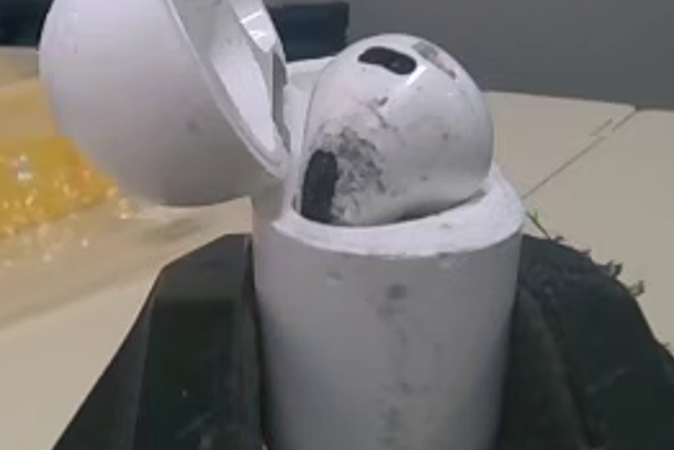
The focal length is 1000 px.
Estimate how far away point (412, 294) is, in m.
0.07
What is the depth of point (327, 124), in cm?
7.2
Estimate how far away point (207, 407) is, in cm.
6.5
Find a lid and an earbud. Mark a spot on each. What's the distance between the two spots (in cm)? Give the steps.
Lid: pixel (165, 73), depth ≈ 6.8 cm
Earbud: pixel (400, 127), depth ≈ 7.1 cm
Difference in the image plane ≈ 1.7 cm
Depth difference = 7.1 - 6.8 = 0.3 cm
Total distance = √(difference in the image plane² + depth difference²) = √(1.7² + 0.3²) = 1.7 cm
